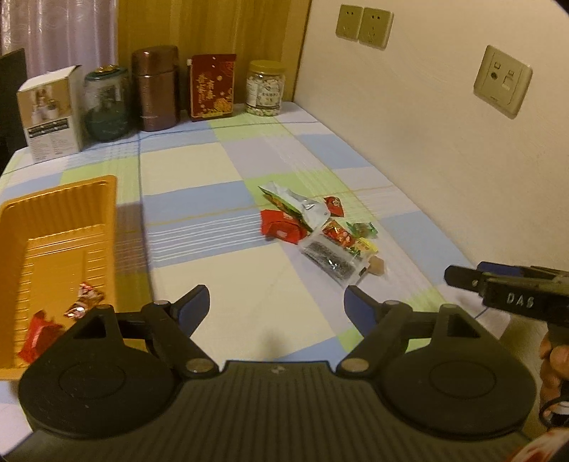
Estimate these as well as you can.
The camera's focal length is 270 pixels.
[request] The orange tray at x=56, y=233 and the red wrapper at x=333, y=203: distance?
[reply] ~17.2 inches
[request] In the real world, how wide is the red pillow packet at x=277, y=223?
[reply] ~1.4 inches
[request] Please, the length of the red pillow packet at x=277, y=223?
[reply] ~2.5 inches
